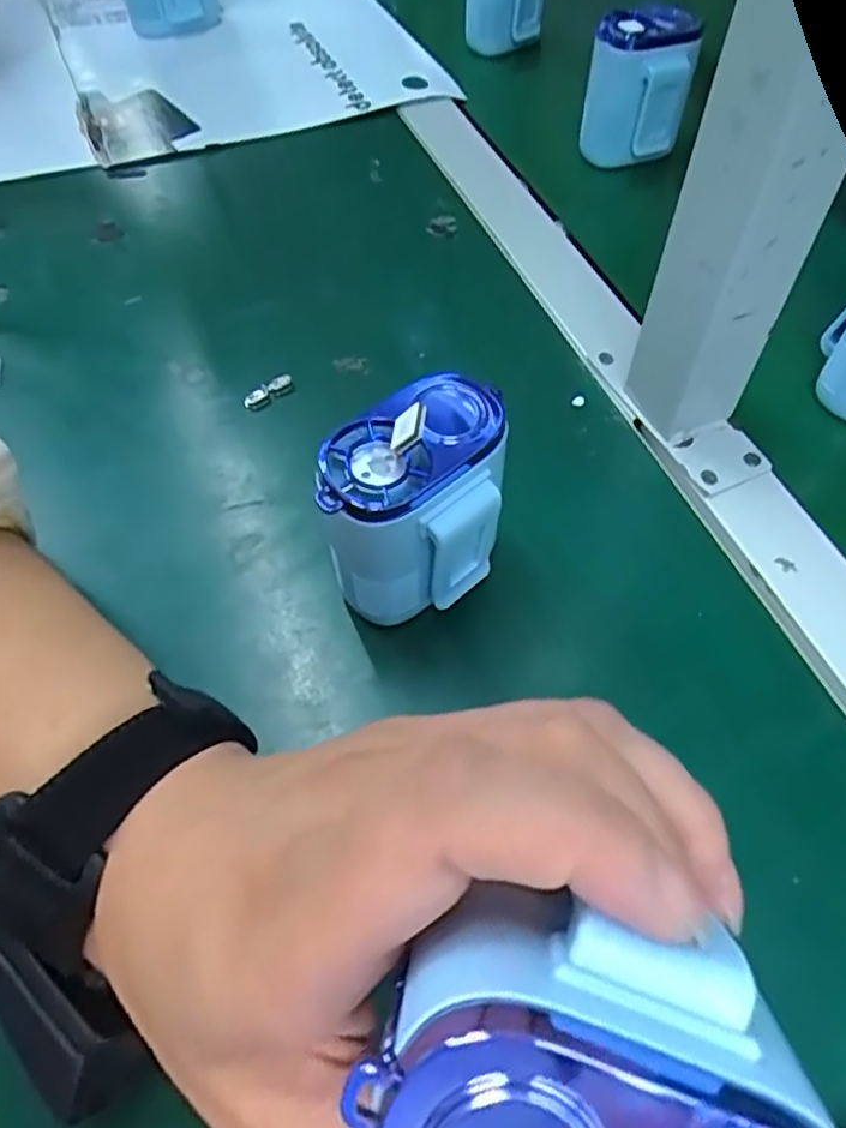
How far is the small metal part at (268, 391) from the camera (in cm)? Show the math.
Edge pixels: (244, 406), (292, 379)
Real span ~ 2.7 cm
Span in pixels = sqrt((292 - 244)**2 + (406 - 379)**2) = 55 px
Focal length ~ 740 px
Distance from the camera = focal length * real span / span in pixels = 740 * 2.7 / 55 = 36.3 cm
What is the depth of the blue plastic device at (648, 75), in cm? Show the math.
Edge pixels: (651, 2), (624, 167)
Real span ~ 10.4 cm
Span in pixels = sqrt((651 - 624)**2 + (167 - 2)**2) = 167 px
Distance from the camera = focal length * real span / span in pixels = 740 * 10.4 / 167 = 46.1 cm
